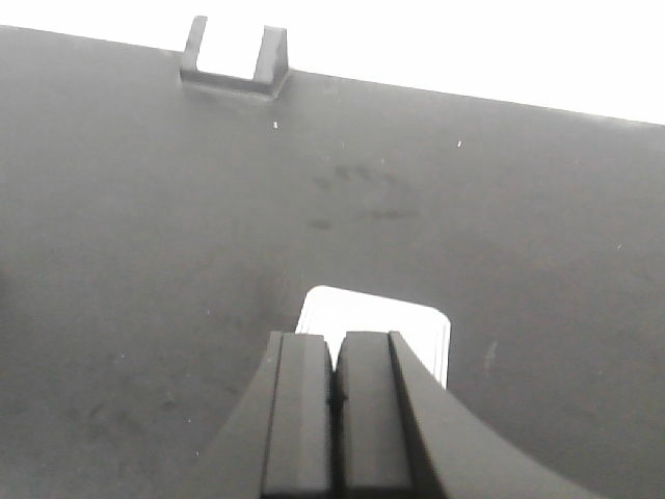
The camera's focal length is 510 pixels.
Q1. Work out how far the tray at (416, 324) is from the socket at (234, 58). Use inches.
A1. Estimated: 19.5 in.

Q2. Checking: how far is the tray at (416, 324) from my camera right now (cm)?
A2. Maybe 51.4 cm.

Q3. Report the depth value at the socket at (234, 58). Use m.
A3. The camera is 0.775 m from the socket at (234, 58).

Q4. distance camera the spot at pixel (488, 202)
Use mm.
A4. Its depth is about 647 mm.

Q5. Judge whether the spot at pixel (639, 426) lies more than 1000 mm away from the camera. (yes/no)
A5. No

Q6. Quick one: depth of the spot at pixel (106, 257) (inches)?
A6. 22.0 in.

